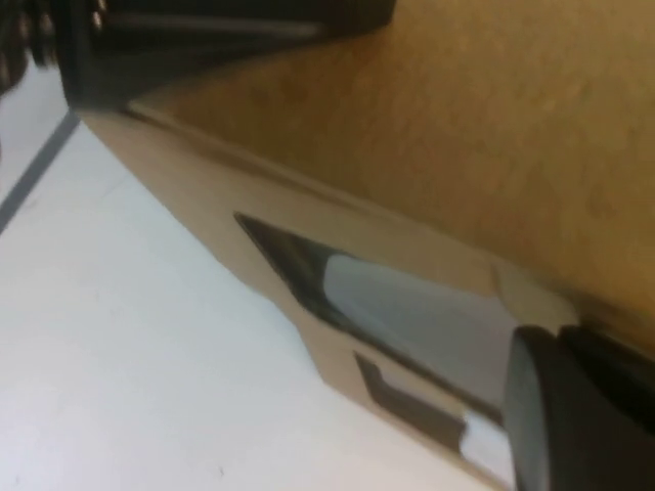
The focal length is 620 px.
Question: Which would the camera see as farther away: pixel (81, 192) or pixel (166, 385)?
Answer: I'd go with pixel (81, 192).

Question: is the camera less than 40 inches away from pixel (380, 465)
Answer: yes

Question: quick q: pixel (37, 230) under 48 inches from the cam?
Answer: yes

Question: Could you estimate how far pixel (48, 394) is from the camera? Measure in inches.
Answer: It's about 20 inches away.

Question: What is the distance between the camera and pixel (137, 238)? Measure in inches.
Answer: Estimated at 22 inches.

